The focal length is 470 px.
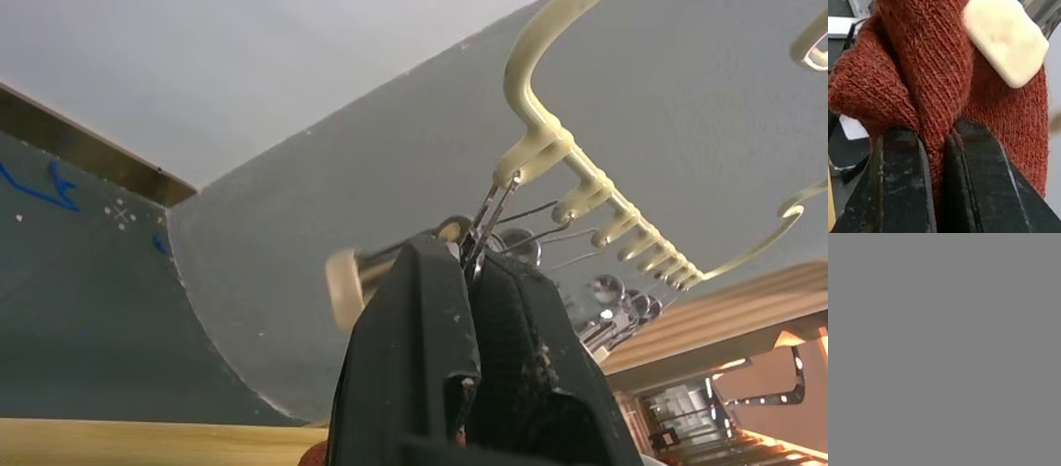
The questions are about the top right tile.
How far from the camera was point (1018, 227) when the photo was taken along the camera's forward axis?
6.8 centimetres

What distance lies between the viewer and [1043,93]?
0.112m

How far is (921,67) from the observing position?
0.089 meters

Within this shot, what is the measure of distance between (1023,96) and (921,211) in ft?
0.162

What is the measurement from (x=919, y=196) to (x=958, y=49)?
0.106ft

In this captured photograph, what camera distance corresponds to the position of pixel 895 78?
0.295 feet

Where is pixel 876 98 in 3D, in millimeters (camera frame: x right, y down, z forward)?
(-13, -3, 88)

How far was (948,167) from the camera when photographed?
84mm

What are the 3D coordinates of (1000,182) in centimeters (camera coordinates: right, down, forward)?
(0.9, 1.0, 7.5)

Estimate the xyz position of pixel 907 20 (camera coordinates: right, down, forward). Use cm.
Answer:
(-0.7, -1.8, 8.9)

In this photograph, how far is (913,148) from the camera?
82 mm

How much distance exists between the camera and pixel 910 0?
0.290ft

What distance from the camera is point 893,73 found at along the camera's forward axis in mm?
90

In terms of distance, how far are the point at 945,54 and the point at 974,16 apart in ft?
0.034

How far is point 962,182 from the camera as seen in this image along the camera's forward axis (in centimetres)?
7.6
